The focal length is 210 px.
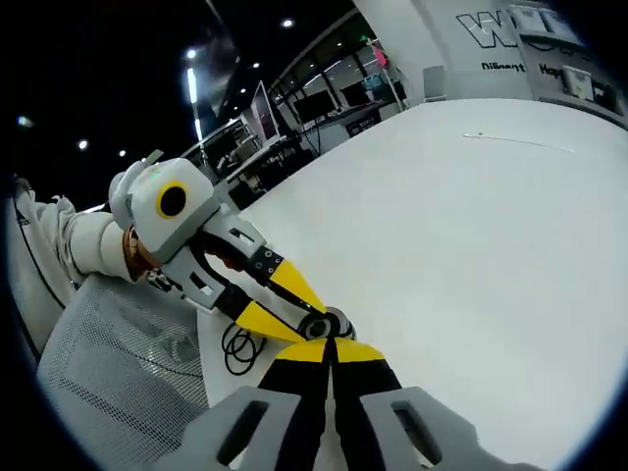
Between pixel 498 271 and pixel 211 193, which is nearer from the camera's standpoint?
pixel 498 271

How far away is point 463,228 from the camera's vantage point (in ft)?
0.531

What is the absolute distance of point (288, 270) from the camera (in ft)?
0.495

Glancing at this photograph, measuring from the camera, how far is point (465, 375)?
0.079 metres

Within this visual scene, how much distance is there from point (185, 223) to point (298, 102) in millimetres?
2793

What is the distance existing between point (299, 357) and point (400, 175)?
11.70 inches

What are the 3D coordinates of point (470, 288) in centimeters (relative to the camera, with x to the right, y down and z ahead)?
(10.6, 3.4, 11.9)

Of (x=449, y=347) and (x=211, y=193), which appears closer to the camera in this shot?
(x=449, y=347)

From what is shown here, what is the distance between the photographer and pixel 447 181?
22.7 cm

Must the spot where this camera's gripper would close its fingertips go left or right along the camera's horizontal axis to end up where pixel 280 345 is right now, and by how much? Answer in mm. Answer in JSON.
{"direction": "left", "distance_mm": 41}

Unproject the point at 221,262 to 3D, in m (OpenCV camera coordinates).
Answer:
(-0.197, 0.042, 0.369)

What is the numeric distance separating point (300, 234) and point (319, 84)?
183.47 inches

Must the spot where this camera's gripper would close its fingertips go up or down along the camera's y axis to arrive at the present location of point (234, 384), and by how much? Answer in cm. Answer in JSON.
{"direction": "down", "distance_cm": 6.9}

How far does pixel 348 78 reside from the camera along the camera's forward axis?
9.873 ft

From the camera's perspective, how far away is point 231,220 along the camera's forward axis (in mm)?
168

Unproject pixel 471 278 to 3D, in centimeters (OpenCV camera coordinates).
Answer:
(11.0, 2.8, 12.4)

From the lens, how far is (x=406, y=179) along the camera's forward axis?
0.918 ft

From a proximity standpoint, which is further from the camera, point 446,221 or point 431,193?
point 431,193

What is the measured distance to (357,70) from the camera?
2.742 metres

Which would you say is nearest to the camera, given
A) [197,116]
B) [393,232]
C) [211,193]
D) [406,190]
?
[211,193]

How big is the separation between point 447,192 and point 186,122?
5.343 meters

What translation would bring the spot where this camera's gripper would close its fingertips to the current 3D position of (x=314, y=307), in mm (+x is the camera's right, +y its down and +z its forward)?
(-10, -15, 16)

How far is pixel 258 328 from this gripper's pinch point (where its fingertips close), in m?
0.048

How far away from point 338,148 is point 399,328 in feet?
2.114

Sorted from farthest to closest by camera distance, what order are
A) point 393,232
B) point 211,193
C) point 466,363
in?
point 393,232, point 211,193, point 466,363

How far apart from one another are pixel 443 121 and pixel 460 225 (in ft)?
1.547

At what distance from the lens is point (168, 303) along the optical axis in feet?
0.833
